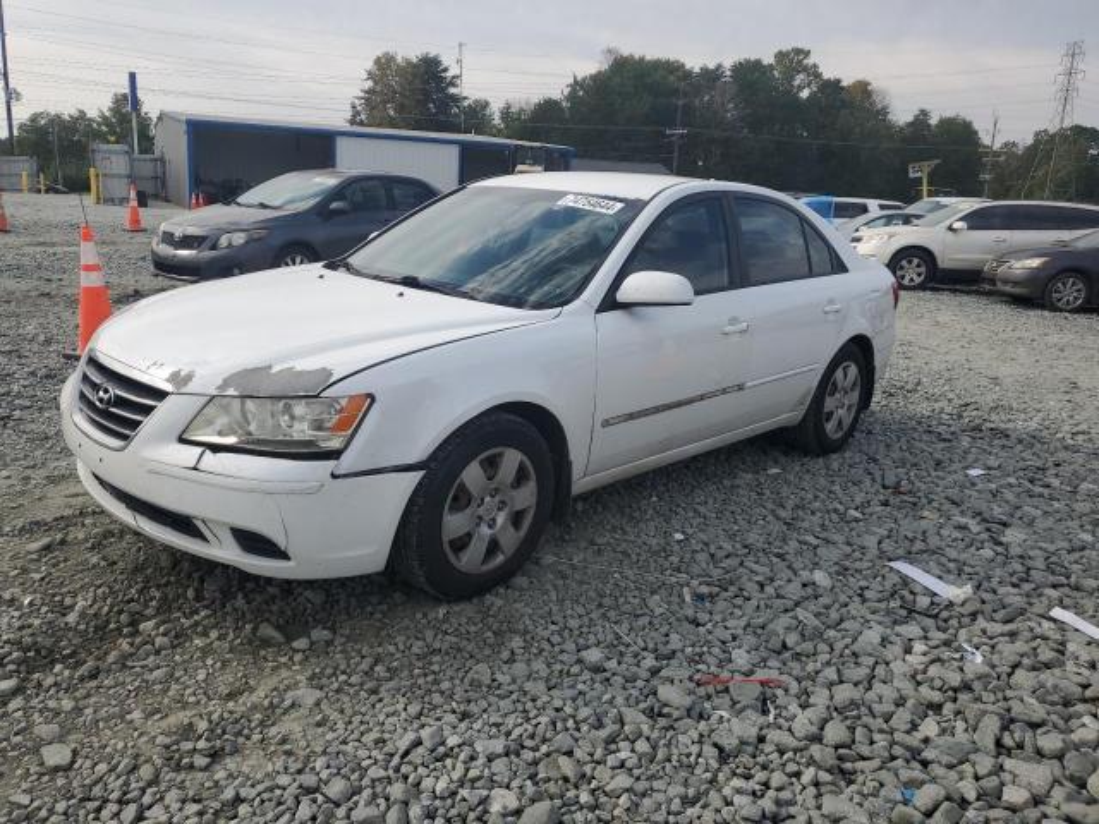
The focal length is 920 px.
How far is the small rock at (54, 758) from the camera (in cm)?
259.0
